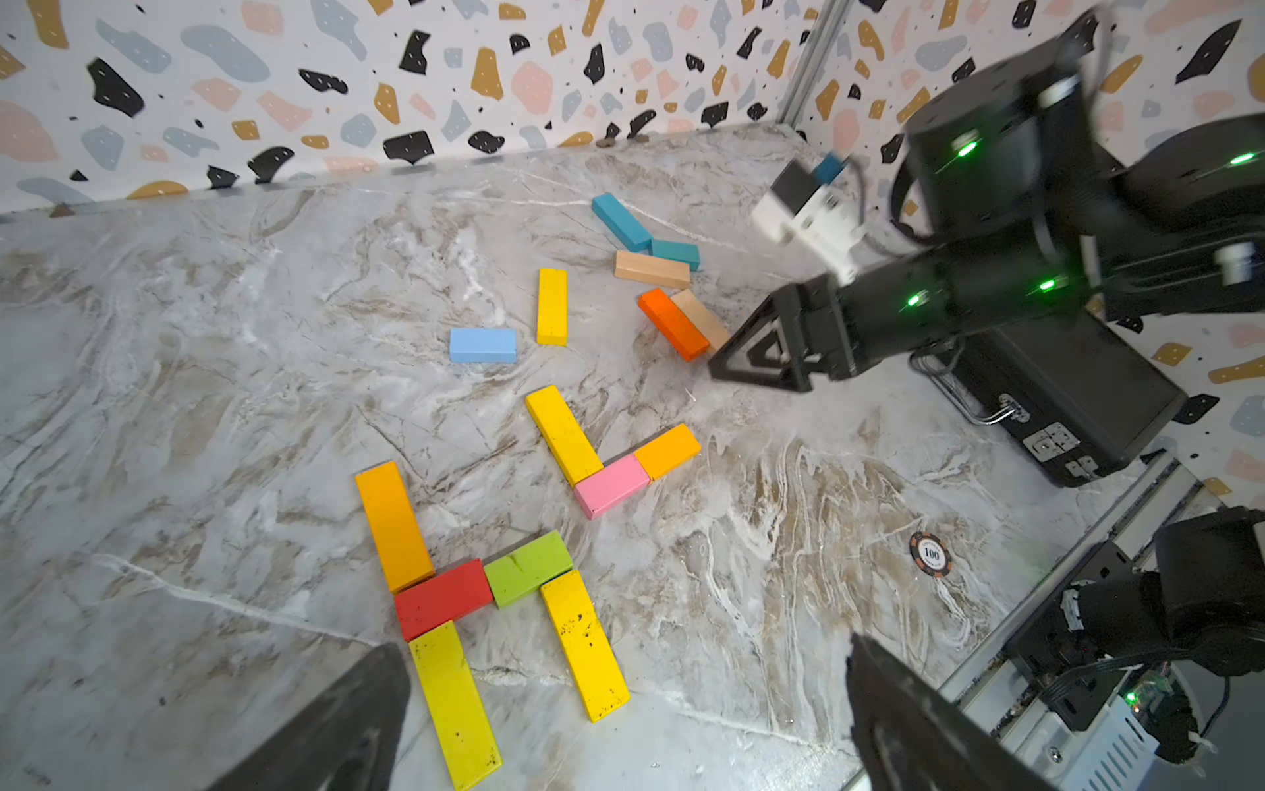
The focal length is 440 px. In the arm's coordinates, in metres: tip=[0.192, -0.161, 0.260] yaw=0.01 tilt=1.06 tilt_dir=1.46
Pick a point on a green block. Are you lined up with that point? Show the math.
Green block: pixel (537, 561)
Going straight down, the gripper lands at: (548, 706)
Error right in the picture ~ -0.017 m
Error up in the picture ~ 0.085 m
Picture right, in the arm's axes = (cos(yaw), sin(yaw)) = (cos(0.01), sin(0.01)) = (1.000, 0.010)
Picture up, in the arm's axes = (-sin(yaw), cos(yaw)) = (-0.010, 1.000)
Move = error right * picture right + error up * picture up = -0.017 * (1.000, 0.010) + 0.085 * (-0.010, 1.000) = (-0.018, 0.085) m
Goal = tip + move = (0.192, -0.161) + (-0.018, 0.085) = (0.174, -0.076) m
Length of the move = sqrt((-0.018)**2 + 0.085**2) = 0.087 m
Lined up (within 0.02 m)? 0.087 >= 0.02, so no
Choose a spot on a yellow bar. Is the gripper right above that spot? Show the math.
Yellow bar: pixel (468, 743)
Going straight down, the gripper lands at: (548, 706)
Error right in the picture ~ -0.048 m
Error up in the picture ~ -0.019 m
Picture right, in the arm's axes = (cos(yaw), sin(yaw)) = (cos(0.01), sin(0.01)) = (1.000, 0.010)
Picture up, in the arm's axes = (-sin(yaw), cos(yaw)) = (-0.010, 1.000)
Move = error right * picture right + error up * picture up = -0.048 * (1.000, 0.010) + (-0.019) * (-0.010, 1.000) = (-0.048, -0.019) m
Goal = tip + move = (0.192, -0.161) + (-0.048, -0.019) = (0.144, -0.180) m
Length of the move = sqrt((-0.048)**2 + (-0.019)**2) = 0.052 m
Lined up (within 0.02 m)? 0.052 >= 0.02, so no
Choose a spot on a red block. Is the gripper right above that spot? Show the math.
Red block: pixel (441, 600)
Going straight down, the gripper lands at: (548, 706)
Error right in the picture ~ -0.079 m
Error up in the picture ~ 0.058 m
Picture right, in the arm's axes = (cos(yaw), sin(yaw)) = (cos(0.01), sin(0.01)) = (1.000, 0.010)
Picture up, in the arm's axes = (-sin(yaw), cos(yaw)) = (-0.010, 1.000)
Move = error right * picture right + error up * picture up = -0.079 * (1.000, 0.010) + 0.058 * (-0.010, 1.000) = (-0.080, 0.057) m
Goal = tip + move = (0.192, -0.161) + (-0.080, 0.057) = (0.112, -0.104) m
Length of the move = sqrt((-0.080)**2 + 0.057**2) = 0.098 m
Lined up (within 0.02 m)? 0.098 >= 0.02, so no
